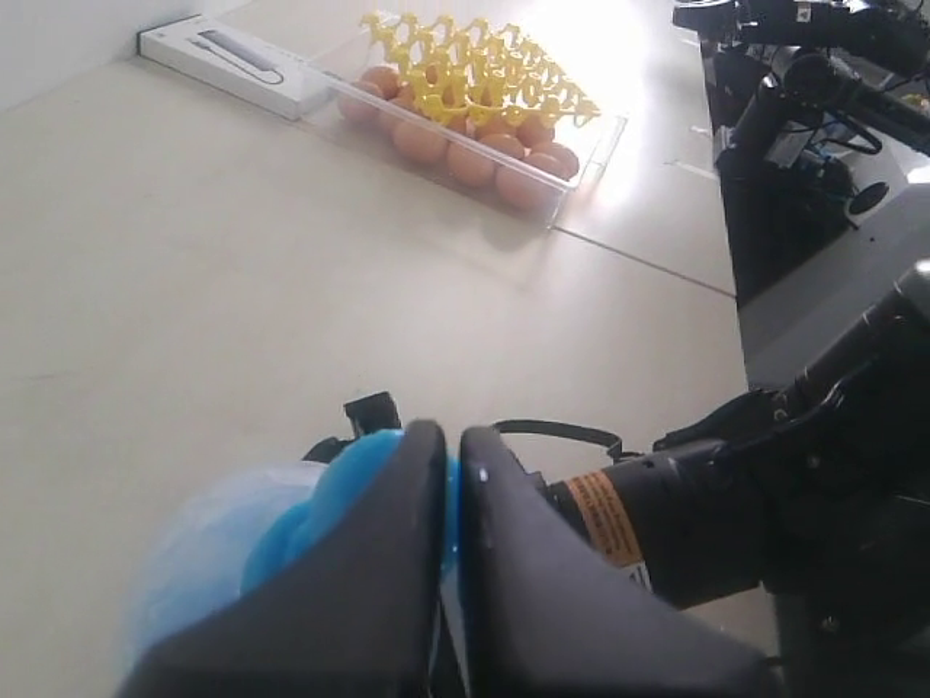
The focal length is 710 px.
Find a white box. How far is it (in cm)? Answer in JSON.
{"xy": [233, 61], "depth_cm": 72.8}
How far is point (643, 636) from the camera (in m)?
0.055
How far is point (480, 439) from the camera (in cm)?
10.9
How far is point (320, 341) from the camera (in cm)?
49.7
